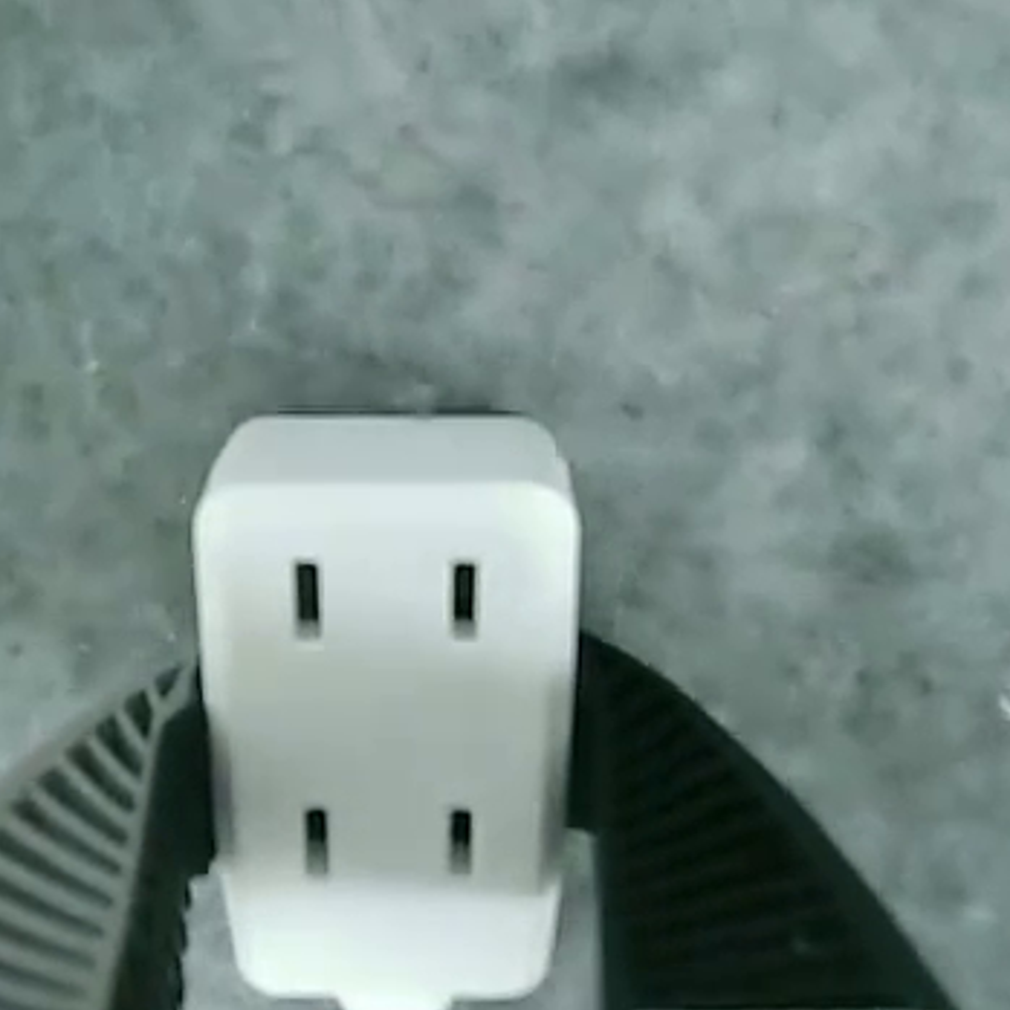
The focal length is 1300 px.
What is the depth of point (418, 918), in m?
0.112
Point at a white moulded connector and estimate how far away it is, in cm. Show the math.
Pixel: (389, 559)
Edge pixels: (212, 722), (568, 722)
Size in the image = 568 - 212 = 356 px
Actual size ≈ 2.9 cm
Depth = focal length · actual size / size in the image = 1300 · 2.9 / 356 = 10.6 cm
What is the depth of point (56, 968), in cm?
8.3
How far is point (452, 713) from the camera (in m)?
0.105
